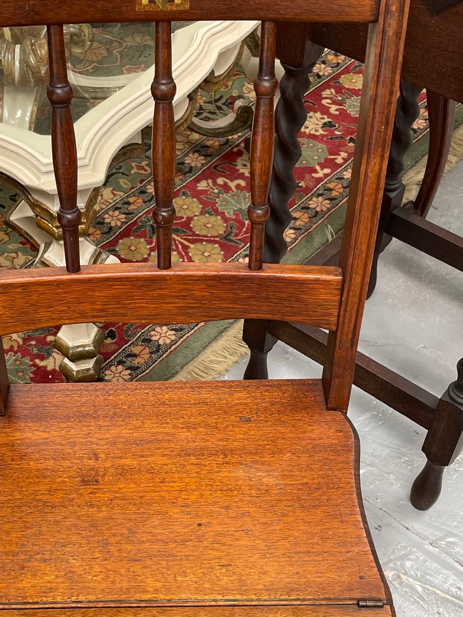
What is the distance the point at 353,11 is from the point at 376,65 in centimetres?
5

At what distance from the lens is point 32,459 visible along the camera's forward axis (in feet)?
3.42

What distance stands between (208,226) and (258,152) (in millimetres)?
1129

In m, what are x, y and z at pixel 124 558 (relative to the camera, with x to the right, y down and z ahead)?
(-0.12, 0.27, 0.96)

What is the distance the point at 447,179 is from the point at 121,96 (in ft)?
3.13

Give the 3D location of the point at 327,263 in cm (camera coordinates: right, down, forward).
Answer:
(19, -9, 189)

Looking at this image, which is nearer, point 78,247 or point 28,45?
point 78,247

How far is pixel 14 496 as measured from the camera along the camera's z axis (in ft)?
3.30

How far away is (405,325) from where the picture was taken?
1.96 metres

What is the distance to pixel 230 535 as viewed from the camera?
0.99m

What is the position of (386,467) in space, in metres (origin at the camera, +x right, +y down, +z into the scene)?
(0.29, 0.30, 1.71)

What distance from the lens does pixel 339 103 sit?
2497 millimetres

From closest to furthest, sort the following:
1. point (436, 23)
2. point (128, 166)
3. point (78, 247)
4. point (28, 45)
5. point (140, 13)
point (140, 13) → point (78, 247) → point (436, 23) → point (28, 45) → point (128, 166)

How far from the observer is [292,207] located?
2.17 meters

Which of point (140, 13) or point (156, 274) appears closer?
point (140, 13)

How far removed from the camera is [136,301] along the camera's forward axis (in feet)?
3.46

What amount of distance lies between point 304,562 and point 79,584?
24cm

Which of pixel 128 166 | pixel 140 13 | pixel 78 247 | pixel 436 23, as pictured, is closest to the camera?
pixel 140 13

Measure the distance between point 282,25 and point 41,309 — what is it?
0.66 meters

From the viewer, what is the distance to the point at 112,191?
2.18m

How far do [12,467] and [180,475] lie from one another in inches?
7.8

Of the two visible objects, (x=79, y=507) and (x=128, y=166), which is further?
(x=128, y=166)

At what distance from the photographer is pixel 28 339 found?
1.86 metres
